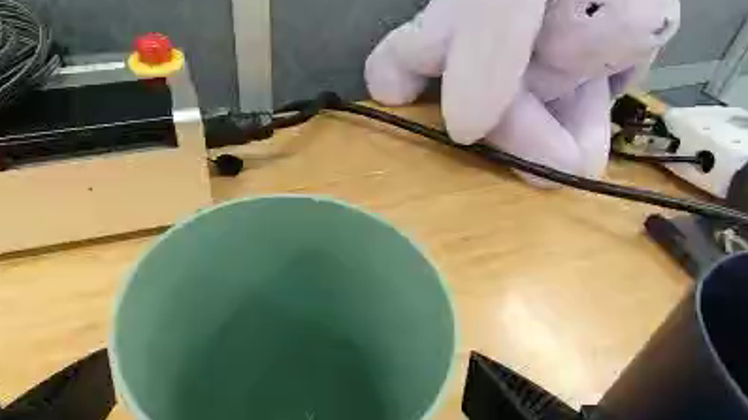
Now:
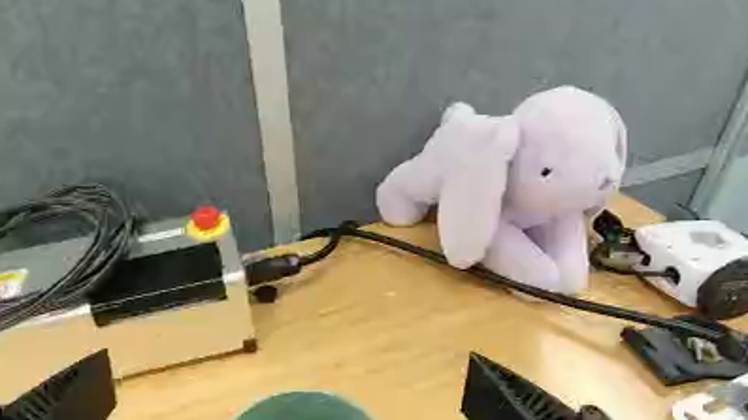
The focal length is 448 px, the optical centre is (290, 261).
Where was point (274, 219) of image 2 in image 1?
[240, 81]
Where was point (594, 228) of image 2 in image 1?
[610, 117]
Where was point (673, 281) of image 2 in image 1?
[704, 168]
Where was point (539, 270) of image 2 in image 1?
[557, 148]
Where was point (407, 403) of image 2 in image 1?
hidden
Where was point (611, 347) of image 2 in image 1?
[631, 236]
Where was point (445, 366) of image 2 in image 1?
[443, 249]
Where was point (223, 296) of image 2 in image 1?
[172, 142]
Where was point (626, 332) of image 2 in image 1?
[651, 220]
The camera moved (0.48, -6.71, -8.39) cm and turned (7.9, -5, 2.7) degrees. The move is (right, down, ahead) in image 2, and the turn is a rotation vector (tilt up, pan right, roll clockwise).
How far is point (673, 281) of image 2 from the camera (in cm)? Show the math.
Same point in image 1: (704, 168)
Lens distortion: small
Corrected for the turn = (704, 168) rotated by (-7.9, 5, -2.7) degrees = (768, 204)
Shift in x = 768 - 673 = 95 px
Pixels from centre = 768 - 290 = 478 px
Depth = (focal length × move right - pixels from centre × move ahead) / shift = (448 × 0.48 - 478 × (-8.39)) / 95 = (215.04 - (-4010.42)) / 95 = 4225.46 / 95 = 44.5 cm
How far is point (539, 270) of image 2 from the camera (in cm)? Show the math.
Same point in image 1: (557, 148)
Lens distortion: small
Corrected for the turn = (557, 148) rotated by (-7.9, 5, -2.7) degrees = (600, 194)
Shift in y = 194 - 270 = -76 px
Pixels from centre = 194 - 261 = -67 px
Depth = (focal length × move down - pixels from centre × move ahead) / shift = (448 × (-6.71) - (-67) × (-8.39)) / (-76) = (-3006.08 - 562.13) / (-76) = -3568.21 / (-76) = 47.0 cm
